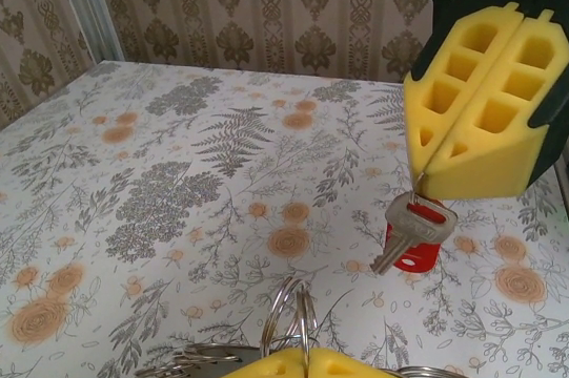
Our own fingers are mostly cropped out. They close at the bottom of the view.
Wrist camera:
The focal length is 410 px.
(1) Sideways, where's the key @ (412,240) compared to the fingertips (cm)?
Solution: right 4.2
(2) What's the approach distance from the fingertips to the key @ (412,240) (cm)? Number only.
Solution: 6.8
